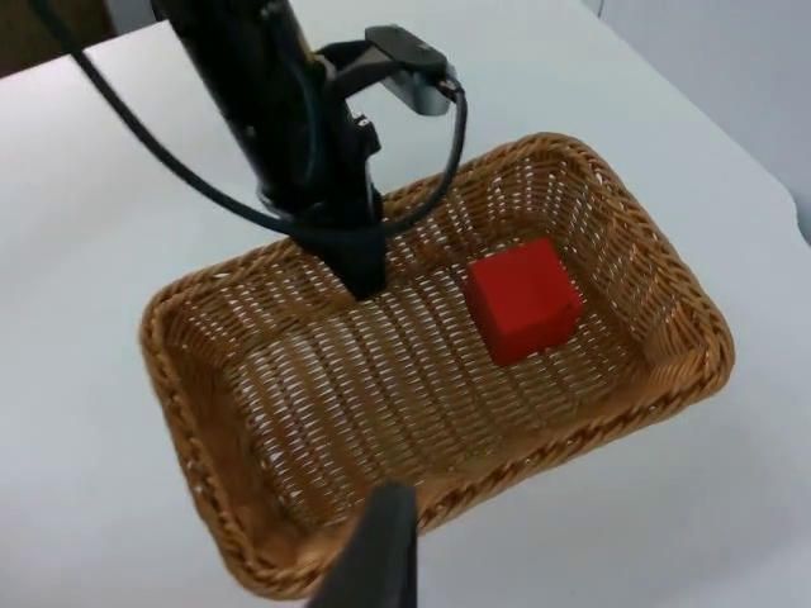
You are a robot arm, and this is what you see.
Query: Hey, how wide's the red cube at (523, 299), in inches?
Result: It measures about 2.9 in.
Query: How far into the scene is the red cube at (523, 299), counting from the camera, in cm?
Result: 51.7 cm, roughly.
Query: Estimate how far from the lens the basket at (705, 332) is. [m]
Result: 0.463 m from the camera.
